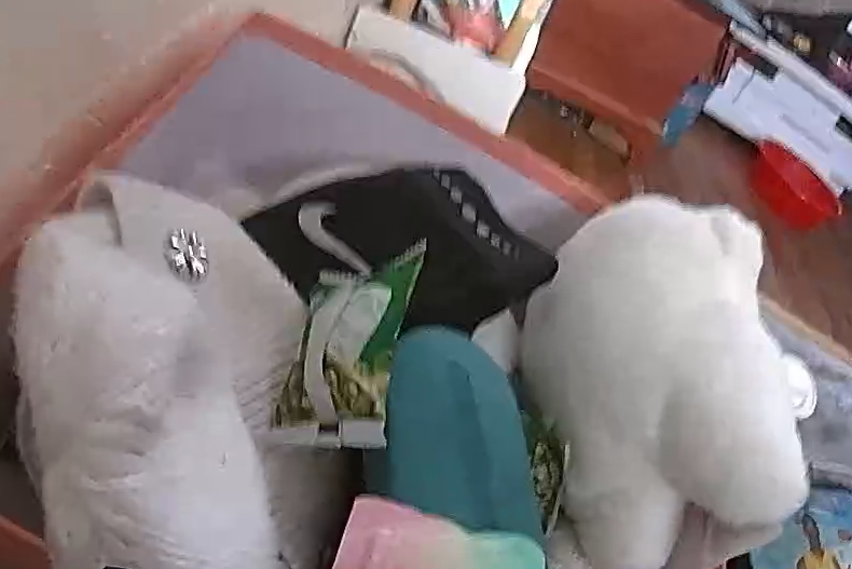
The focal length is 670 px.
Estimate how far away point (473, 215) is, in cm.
37.2
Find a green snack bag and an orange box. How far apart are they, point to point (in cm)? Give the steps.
Green snack bag: pixel (334, 388), depth ≈ 27.4 cm
Orange box: pixel (269, 106), depth ≈ 39.0 cm
Difference in the image plane ≈ 18.6 cm
Depth difference = 39.0 − 27.4 = 11.6 cm
Total distance = √(difference in the image plane² + depth difference²) = √(18.6² + 11.6²) = 21.9 cm
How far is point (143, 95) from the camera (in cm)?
32.2
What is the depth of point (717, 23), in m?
1.42
